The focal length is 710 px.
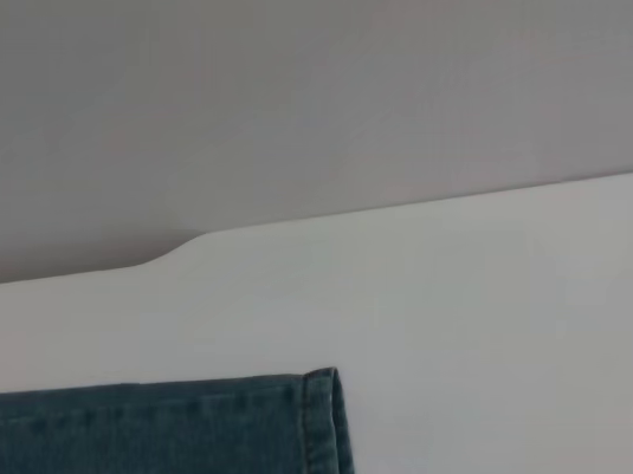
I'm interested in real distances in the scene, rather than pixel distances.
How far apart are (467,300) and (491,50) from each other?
0.484ft

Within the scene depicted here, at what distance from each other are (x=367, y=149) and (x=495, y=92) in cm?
8.5

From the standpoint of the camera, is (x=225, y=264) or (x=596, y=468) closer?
(x=596, y=468)

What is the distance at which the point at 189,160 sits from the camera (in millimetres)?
456

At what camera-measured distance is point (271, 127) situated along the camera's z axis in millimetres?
432

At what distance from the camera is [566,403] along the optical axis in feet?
1.22

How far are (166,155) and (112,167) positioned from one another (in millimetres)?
37

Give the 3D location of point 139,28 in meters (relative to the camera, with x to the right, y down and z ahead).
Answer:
(-0.092, -0.108, 0.378)

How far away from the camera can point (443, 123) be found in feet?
1.40

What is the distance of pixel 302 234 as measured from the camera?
50.0cm

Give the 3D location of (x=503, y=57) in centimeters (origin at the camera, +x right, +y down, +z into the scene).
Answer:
(10.0, -9.6, 38.3)

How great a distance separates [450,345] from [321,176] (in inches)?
5.47

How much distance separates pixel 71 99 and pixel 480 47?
0.760 feet

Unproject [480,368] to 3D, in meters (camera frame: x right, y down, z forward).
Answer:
(0.091, 0.073, 0.396)

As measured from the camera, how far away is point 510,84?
0.40 meters

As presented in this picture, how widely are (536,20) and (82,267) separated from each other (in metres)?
0.37

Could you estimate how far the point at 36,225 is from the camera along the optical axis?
51.0 cm

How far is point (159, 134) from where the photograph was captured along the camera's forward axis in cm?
43.8

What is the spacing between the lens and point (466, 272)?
1.463ft
